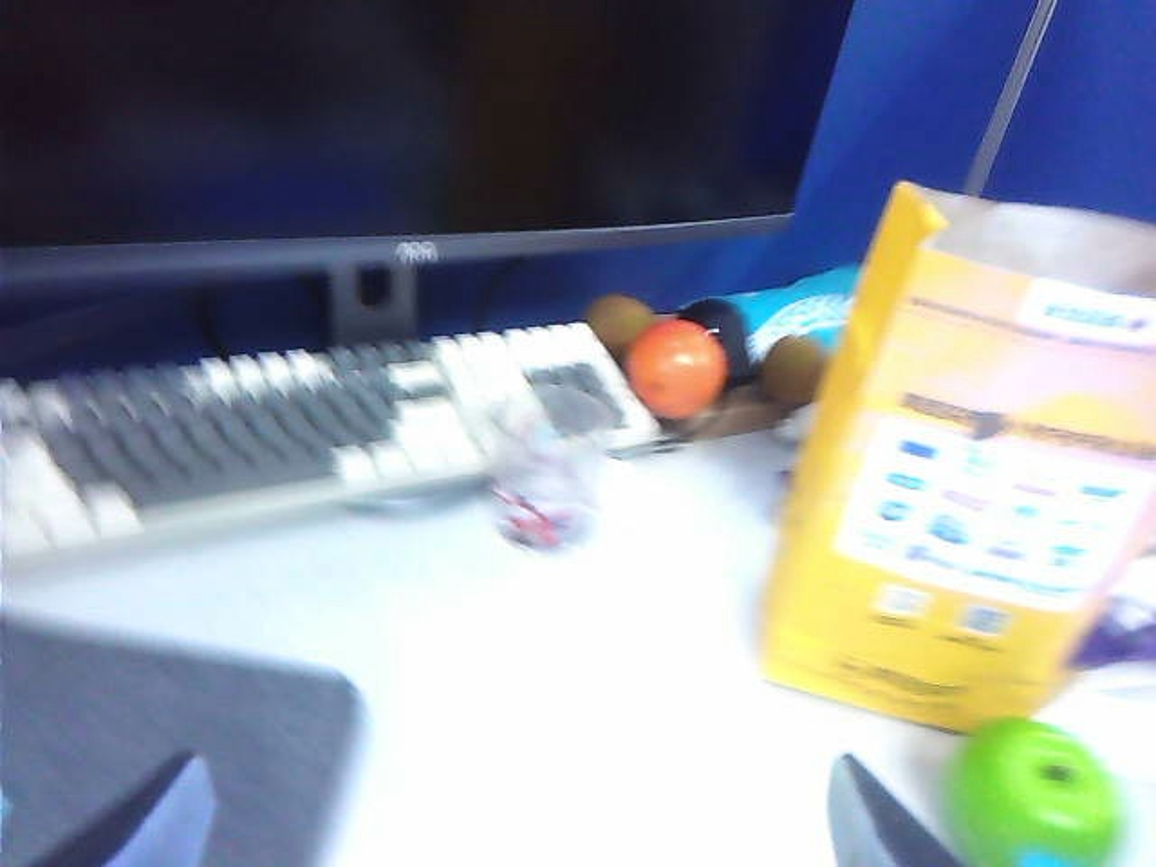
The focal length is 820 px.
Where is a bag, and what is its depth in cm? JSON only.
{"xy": [958, 490], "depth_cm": 38.2}
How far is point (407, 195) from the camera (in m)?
0.498
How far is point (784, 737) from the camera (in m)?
0.463
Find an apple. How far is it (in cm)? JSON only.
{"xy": [1032, 793], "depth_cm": 37.7}
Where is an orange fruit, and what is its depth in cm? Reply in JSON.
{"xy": [676, 365], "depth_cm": 63.7}
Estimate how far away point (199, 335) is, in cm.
63.4
